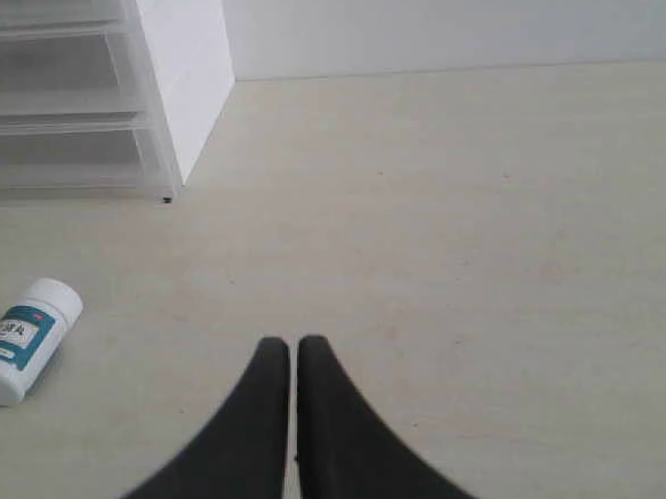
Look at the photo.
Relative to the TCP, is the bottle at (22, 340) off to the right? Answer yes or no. no
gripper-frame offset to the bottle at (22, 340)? left by 158 mm, down by 106 mm and forward by 187 mm
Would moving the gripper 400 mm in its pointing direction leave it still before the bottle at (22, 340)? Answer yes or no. no
